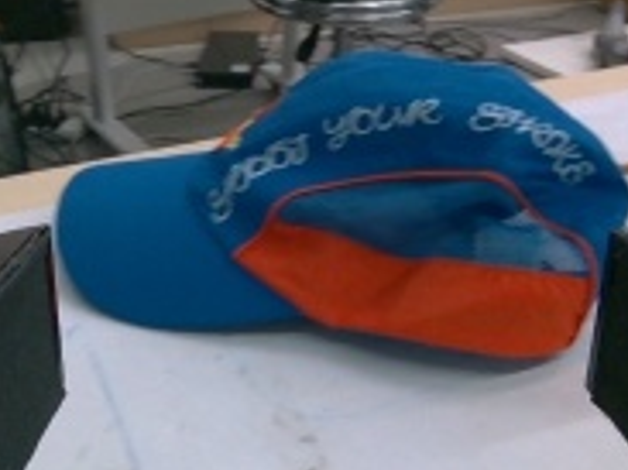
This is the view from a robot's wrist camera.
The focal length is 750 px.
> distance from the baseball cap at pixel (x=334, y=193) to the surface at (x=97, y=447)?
My estimate is 0.138 m.
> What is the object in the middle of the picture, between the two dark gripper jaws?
It is a blue and orange baseball cap.
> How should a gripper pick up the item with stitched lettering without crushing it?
Close gently and stop once it is held, because the fabric is soft and can be squashed out of shape.
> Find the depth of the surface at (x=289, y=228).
It's 0.321 m away.
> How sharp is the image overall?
Soft and slightly blurry
